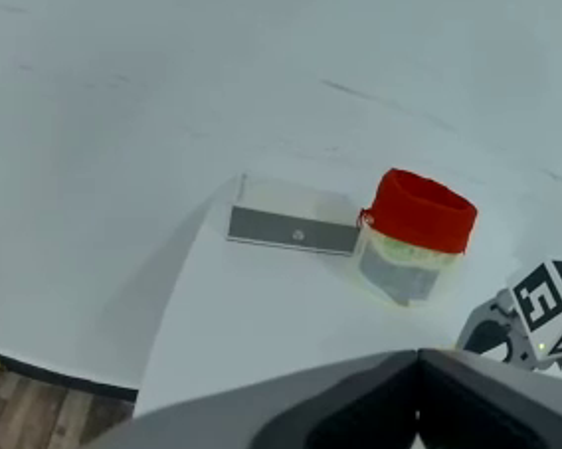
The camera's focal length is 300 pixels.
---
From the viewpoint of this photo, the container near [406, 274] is 43.2 cm away.
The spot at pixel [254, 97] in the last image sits 59.0 cm from the camera.
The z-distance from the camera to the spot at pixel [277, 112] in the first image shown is 60.0 cm.
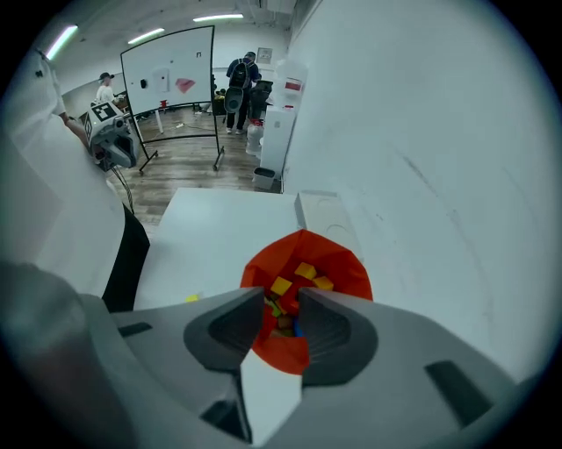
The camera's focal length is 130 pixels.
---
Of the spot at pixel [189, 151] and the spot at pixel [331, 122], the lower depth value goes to the spot at pixel [331, 122].
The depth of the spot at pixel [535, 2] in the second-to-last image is 43.0 cm.
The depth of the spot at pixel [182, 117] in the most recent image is 267.5 cm.
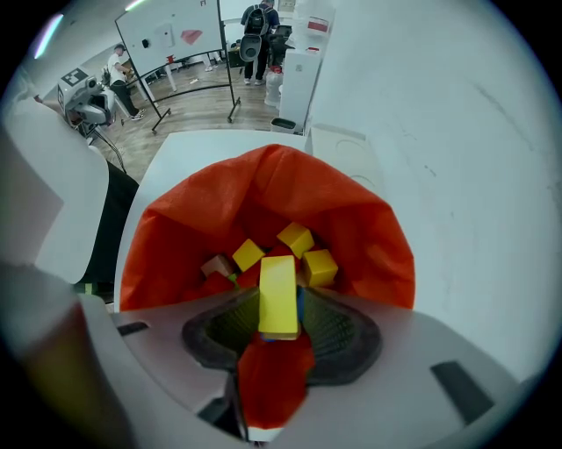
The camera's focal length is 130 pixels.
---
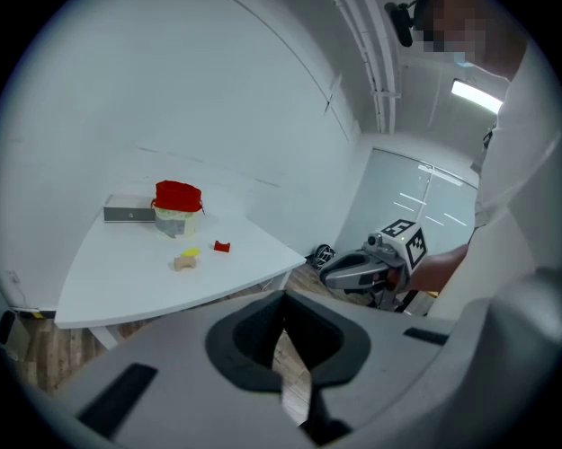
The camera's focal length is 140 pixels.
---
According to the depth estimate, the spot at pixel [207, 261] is 41.4 cm from the camera.
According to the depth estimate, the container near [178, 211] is 42.3 cm from the camera.
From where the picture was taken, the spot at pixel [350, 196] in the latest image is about 214.9 cm away.
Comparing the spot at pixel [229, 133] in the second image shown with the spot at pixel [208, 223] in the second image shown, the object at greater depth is the spot at pixel [229, 133] in the second image shown.
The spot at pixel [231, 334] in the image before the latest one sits 6.3 cm from the camera.
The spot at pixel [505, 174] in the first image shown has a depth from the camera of 63.1 cm.
